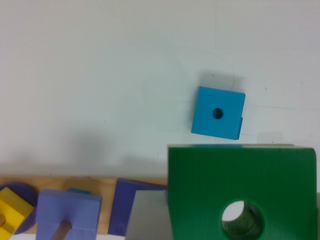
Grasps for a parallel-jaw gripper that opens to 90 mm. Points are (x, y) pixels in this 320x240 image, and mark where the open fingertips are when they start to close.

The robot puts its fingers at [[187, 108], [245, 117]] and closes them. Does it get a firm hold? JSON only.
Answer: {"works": true}

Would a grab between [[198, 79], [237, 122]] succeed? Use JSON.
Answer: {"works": false, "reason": "finger_hits_object"}

